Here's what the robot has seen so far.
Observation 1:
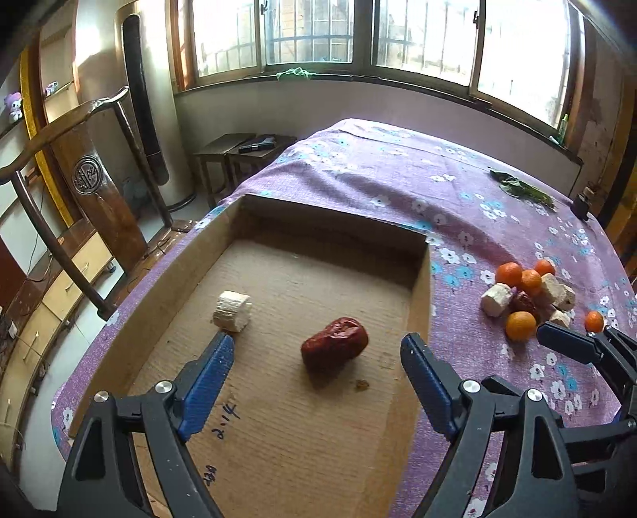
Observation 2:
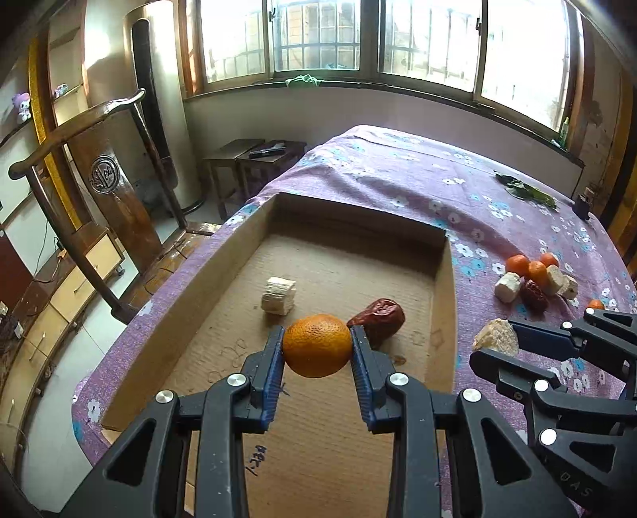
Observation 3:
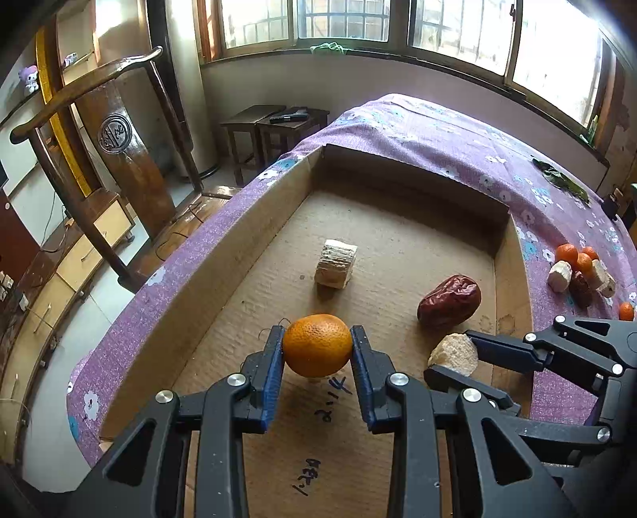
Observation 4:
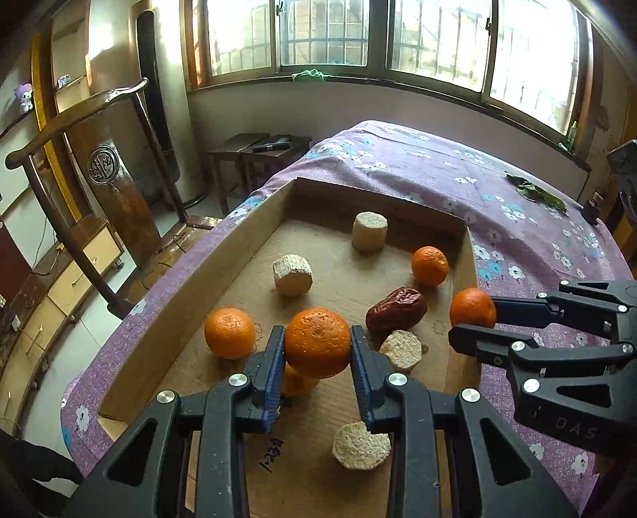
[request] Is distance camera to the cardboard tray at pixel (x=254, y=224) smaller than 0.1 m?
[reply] No
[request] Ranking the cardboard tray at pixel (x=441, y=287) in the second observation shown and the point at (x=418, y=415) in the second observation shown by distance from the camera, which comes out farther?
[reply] cardboard tray at pixel (x=441, y=287) in the second observation shown
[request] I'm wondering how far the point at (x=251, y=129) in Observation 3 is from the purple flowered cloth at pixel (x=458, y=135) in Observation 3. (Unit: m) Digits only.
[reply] 1.141
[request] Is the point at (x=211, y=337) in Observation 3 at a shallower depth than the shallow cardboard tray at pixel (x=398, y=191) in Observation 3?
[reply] Yes
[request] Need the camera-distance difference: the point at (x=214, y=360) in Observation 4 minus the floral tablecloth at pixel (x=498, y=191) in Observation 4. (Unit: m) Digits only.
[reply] -0.219
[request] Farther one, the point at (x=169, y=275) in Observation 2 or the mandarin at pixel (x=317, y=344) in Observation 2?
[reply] point at (x=169, y=275) in Observation 2
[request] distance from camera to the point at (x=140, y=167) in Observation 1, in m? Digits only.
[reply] 0.549
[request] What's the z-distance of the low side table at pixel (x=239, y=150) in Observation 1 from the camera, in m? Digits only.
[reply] 1.173
